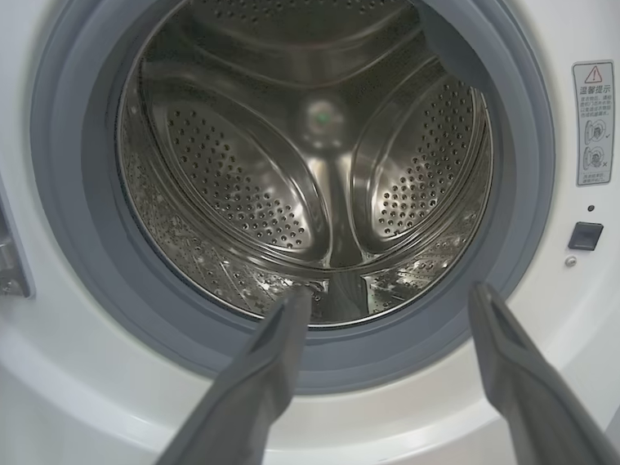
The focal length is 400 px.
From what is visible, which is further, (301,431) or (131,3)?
(301,431)

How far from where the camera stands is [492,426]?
319 millimetres

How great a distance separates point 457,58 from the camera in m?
0.23

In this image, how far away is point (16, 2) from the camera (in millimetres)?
230

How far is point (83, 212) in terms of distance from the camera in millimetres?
279

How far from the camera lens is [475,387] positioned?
1.046ft

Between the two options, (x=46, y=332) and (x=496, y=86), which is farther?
(x=46, y=332)

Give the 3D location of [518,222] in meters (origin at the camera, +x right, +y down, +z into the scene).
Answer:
(0.149, -0.008, 0.264)

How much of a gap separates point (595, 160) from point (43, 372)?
432 millimetres

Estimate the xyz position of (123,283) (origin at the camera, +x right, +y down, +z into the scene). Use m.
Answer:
(-0.129, 0.037, 0.306)

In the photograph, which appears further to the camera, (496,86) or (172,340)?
(172,340)

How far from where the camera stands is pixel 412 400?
0.34 meters

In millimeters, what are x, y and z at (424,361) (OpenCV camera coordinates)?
(96, 110, 319)

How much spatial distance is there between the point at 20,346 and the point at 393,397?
0.29 m

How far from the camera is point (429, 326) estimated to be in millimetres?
329

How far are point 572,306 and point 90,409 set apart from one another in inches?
15.70

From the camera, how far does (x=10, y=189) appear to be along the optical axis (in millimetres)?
274

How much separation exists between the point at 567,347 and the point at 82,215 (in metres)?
0.36

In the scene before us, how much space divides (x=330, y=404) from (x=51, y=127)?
0.29 meters

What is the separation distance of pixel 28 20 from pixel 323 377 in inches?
11.86

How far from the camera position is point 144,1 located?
0.23 m
